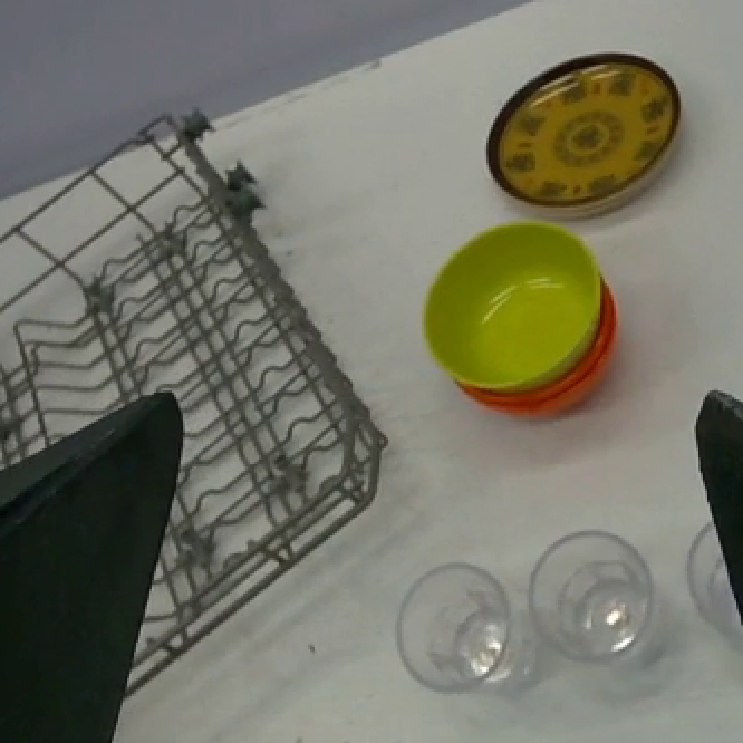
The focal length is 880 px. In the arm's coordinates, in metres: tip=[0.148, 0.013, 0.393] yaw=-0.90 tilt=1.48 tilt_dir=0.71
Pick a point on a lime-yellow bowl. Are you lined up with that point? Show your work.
Lime-yellow bowl: pixel (514, 304)
Where the gripper would land if lowered vertically: (738, 691)
Error right in the image ≈ -0.092 m
Error up in the image ≈ 0.228 m
Image right, in the arm's axes = (cos(yaw), sin(yaw)) = (cos(-0.90), sin(-0.90)) = (0.622, -0.783)
Image up, in the arm's axes = (-sin(yaw), cos(yaw)) = (0.783, 0.622)
Move = error right · image right + error up · image up = -0.092 · (0.622, -0.783) + 0.228 · (0.783, 0.622) = (0.121, 0.214) m
Goal = tip + move = (0.148, 0.013) + (0.121, 0.214) = (0.269, 0.227) m
Length of the move = √(0.121² + 0.214²) = 0.246 m
Lined up (within 0.02 m)? 0.246 ≥ 0.02, so no
